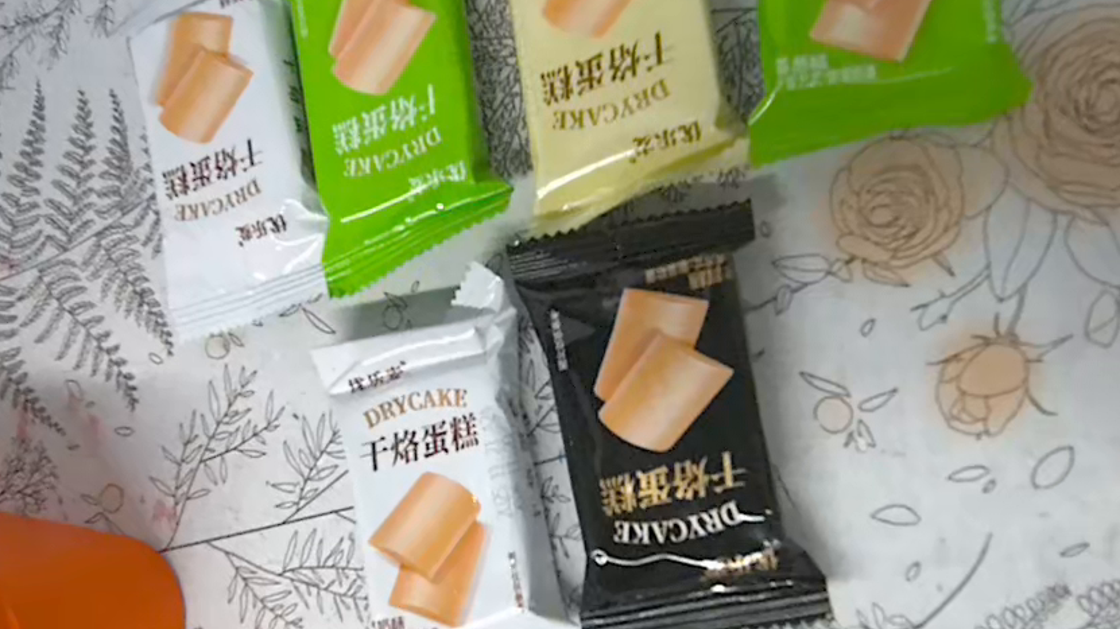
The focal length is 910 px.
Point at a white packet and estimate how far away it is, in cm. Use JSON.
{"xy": [417, 387], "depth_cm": 21.3}
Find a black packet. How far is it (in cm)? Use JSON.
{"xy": [694, 566], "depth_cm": 19.0}
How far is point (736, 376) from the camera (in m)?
0.19
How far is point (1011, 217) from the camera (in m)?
0.18
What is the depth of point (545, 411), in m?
0.22
